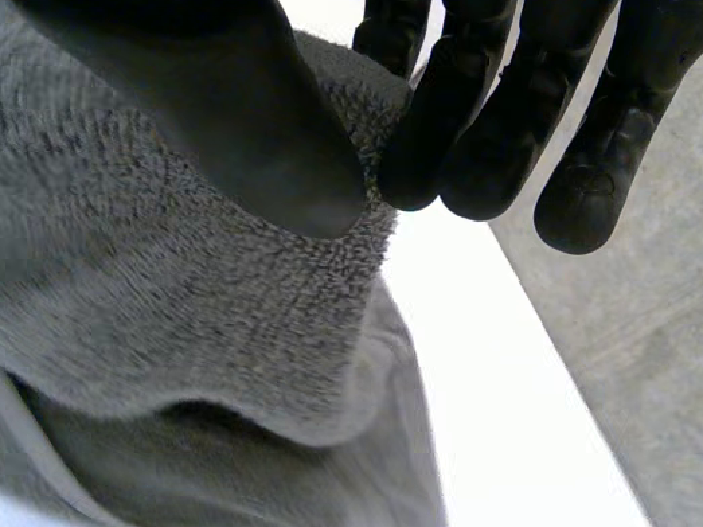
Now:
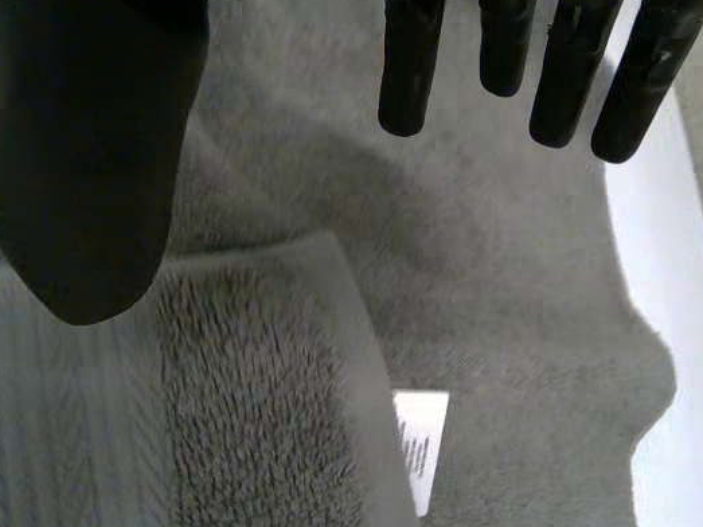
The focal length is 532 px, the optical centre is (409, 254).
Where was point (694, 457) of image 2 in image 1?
[548, 469]
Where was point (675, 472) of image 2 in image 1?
[534, 489]
